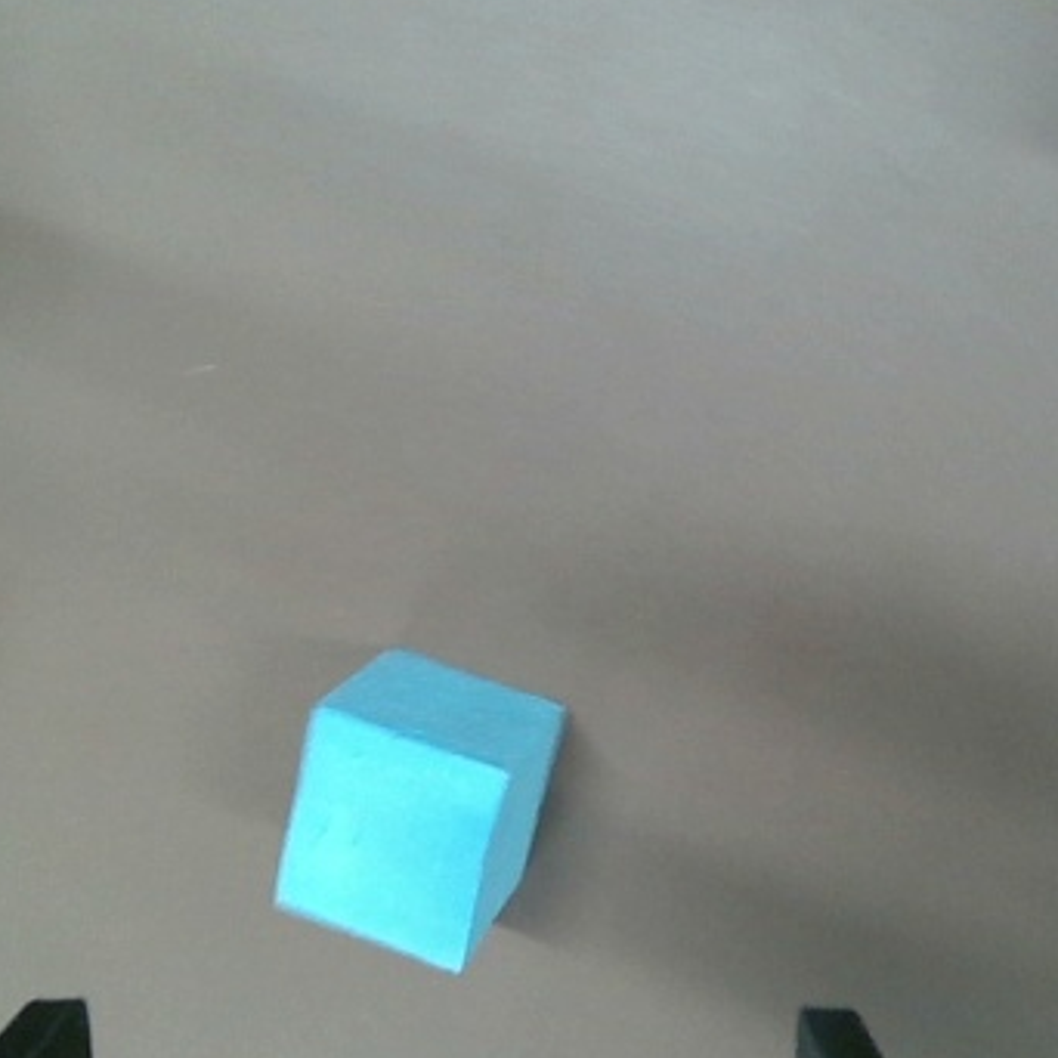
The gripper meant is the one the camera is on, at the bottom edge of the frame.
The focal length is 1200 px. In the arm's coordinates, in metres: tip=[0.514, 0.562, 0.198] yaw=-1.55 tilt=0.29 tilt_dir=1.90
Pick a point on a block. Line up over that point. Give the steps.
Block: pixel (425, 765)
Where the gripper would land: (678, 661)
Error right in the picture ≈ -0.059 m
Error up in the picture ≈ -0.017 m
Picture right, in the arm's axes = (cos(yaw), sin(yaw)) = (cos(-1.55), sin(-1.55)) = (0.021, -1.000)
Picture up, in the arm's axes = (-sin(yaw), cos(yaw)) = (1.000, 0.021)
Move = error right · picture right + error up · picture up = -0.059 · (0.021, -1.000) + (-0.017) · (1.000, 0.021) = (-0.018, 0.059) m
Goal = tip + move = (0.514, 0.562) + (-0.018, 0.059) = (0.496, 0.621) m
Distance to move = √((-0.018)² + 0.059²) = 0.062 m
Already lined up (within 0.02 m)? 0.062 ≥ 0.02, so no
